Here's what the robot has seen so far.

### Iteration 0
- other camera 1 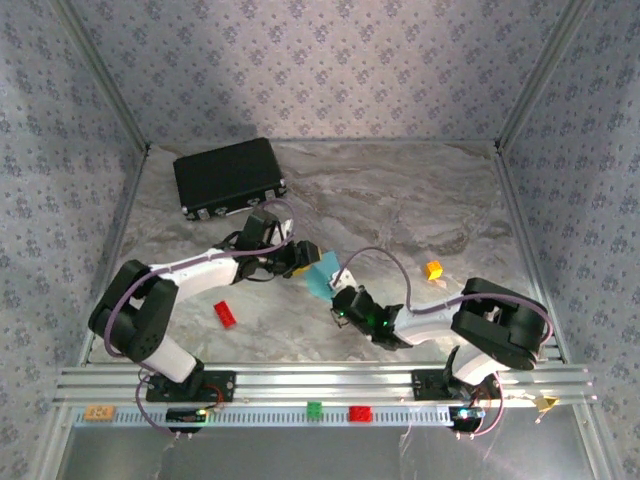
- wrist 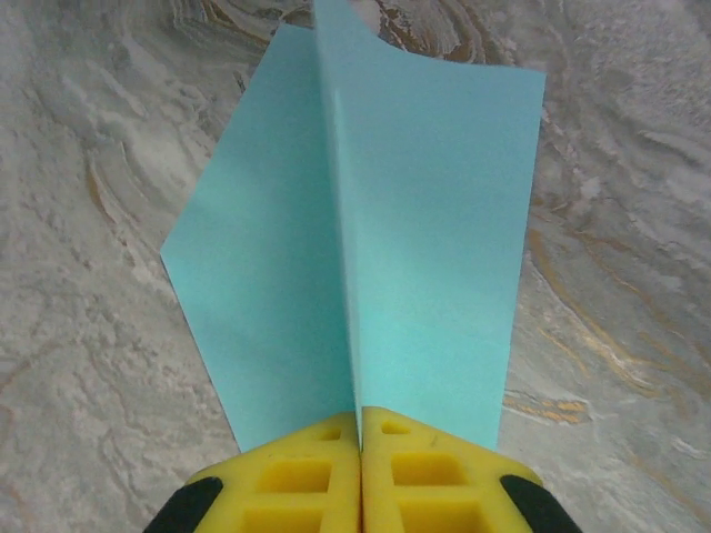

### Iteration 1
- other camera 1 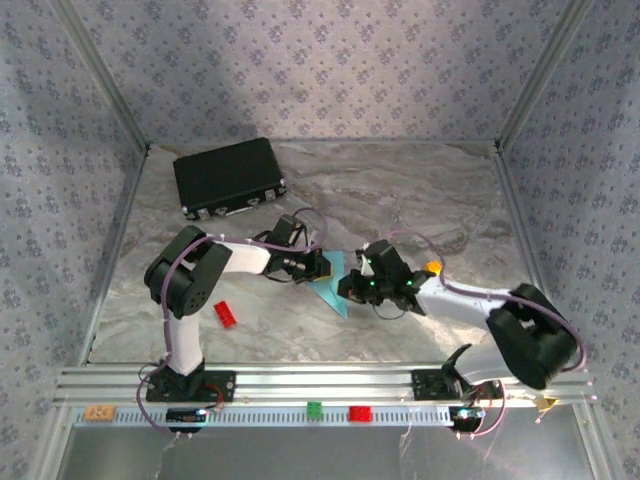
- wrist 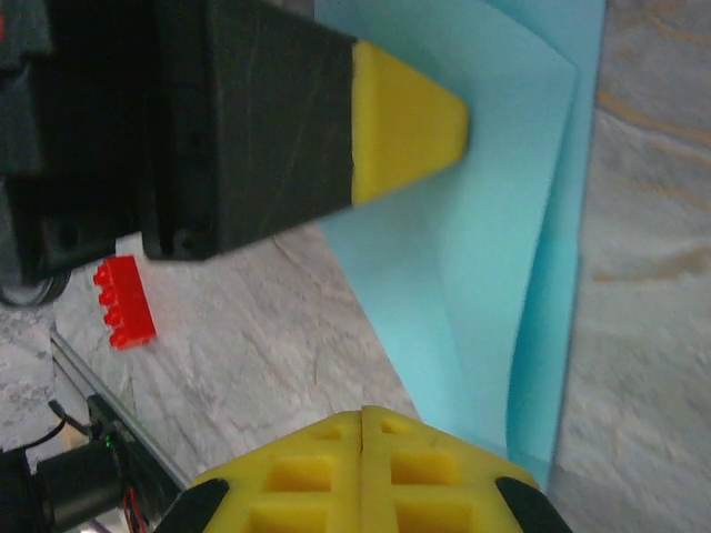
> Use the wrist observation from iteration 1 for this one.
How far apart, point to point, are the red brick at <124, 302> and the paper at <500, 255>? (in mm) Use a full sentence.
The straight-line distance between the red brick at <124, 302> and the paper at <500, 255> is 280 mm.
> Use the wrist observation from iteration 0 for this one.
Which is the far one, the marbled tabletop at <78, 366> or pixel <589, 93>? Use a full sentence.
Between pixel <589, 93> and the marbled tabletop at <78, 366>, the one that lies farther from the camera is pixel <589, 93>.
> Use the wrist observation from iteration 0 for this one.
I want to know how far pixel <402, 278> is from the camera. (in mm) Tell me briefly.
The distance between the lens and pixel <402, 278> is 119 mm.
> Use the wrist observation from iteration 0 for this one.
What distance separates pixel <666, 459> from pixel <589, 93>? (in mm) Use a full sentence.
The direct distance between pixel <666, 459> and pixel <589, 93> works out to 119 mm.
